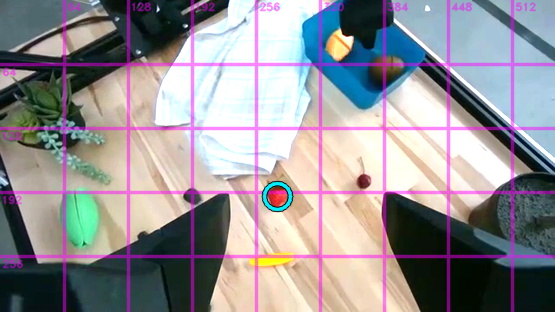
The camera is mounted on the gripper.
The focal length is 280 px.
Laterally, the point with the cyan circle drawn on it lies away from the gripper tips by 0.02 m left.
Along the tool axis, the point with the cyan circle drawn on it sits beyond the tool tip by 0.28 m.
